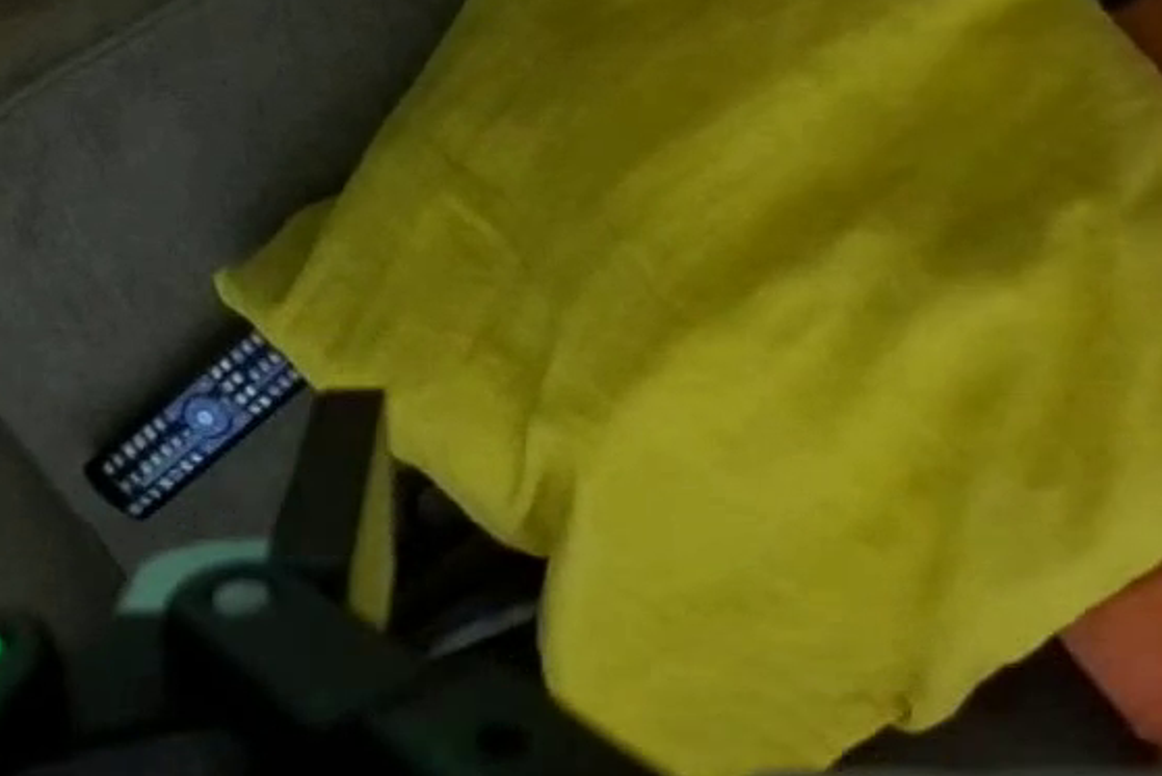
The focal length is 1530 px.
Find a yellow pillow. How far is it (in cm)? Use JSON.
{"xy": [824, 259], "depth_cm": 59.4}
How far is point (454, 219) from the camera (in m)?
0.68
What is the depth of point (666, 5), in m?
0.62
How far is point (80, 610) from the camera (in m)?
0.92
